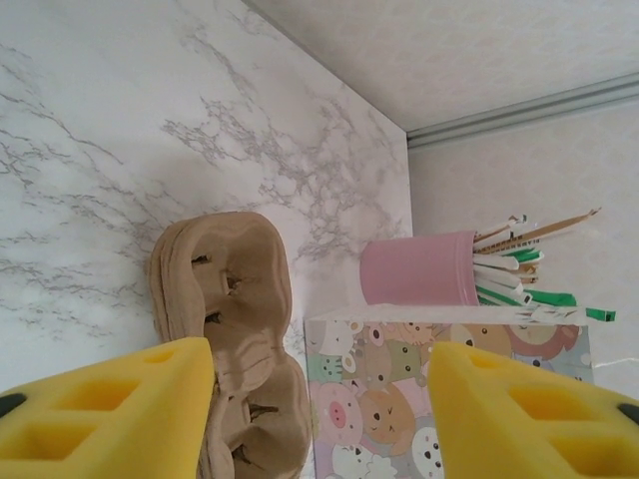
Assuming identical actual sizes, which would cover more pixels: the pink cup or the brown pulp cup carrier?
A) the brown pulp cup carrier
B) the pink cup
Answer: A
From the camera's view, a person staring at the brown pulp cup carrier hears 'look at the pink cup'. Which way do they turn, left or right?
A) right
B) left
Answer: A
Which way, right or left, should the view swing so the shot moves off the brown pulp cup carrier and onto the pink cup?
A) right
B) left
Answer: A
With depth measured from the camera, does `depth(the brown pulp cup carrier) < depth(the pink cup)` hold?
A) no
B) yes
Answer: B
